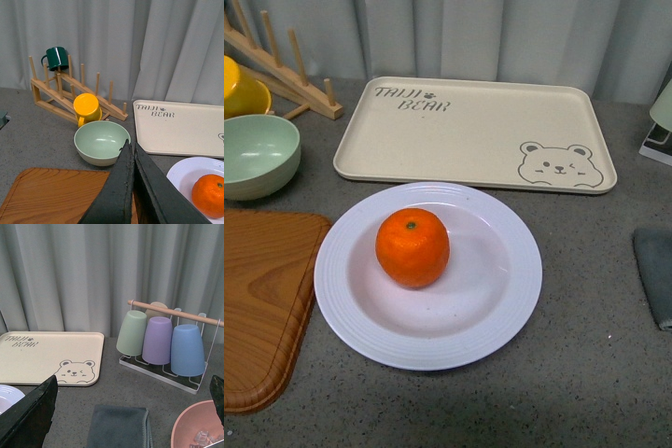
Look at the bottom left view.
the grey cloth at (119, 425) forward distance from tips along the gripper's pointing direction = 16.1 centimeters
